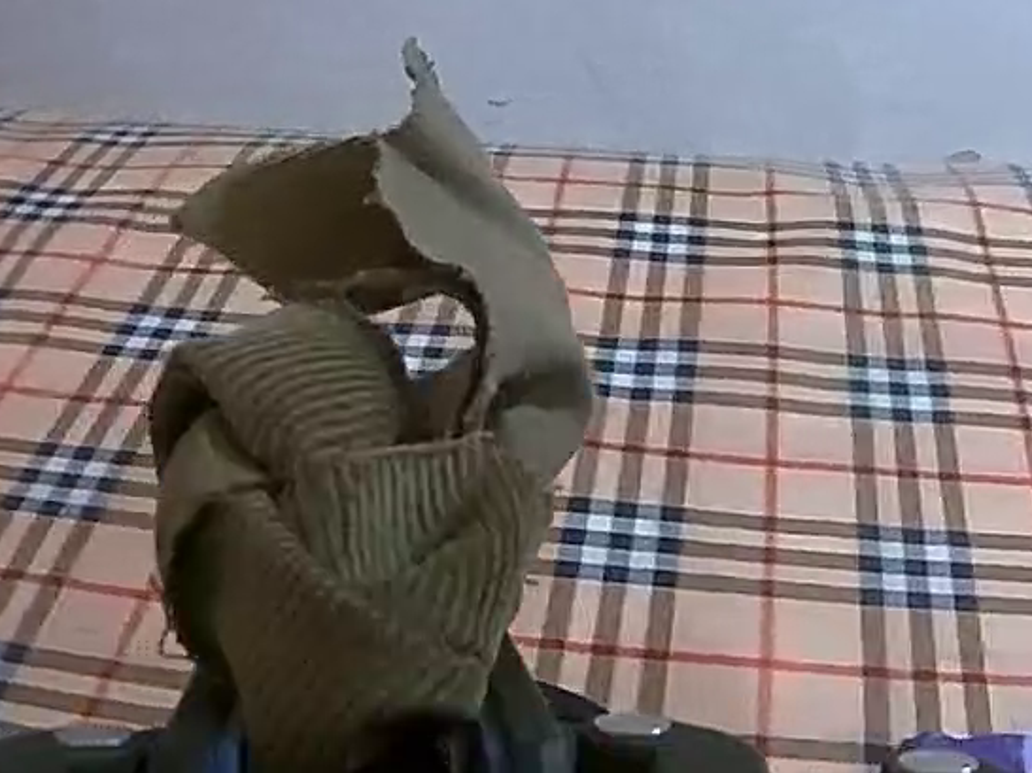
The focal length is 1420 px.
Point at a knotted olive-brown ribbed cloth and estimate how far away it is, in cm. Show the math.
Position in the image: (346, 513)
Endpoints: (158, 544), (538, 547)
Size in pixels = sqrt((538 - 158)**2 + (547 - 544)**2) = 380 px
Real size ~ 3.5 cm
Depth = focal length * real size / size in pixels = 1420 * 3.5 / 380 = 13.1 cm
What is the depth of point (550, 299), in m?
0.150
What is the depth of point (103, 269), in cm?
62.0
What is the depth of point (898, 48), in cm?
103.6
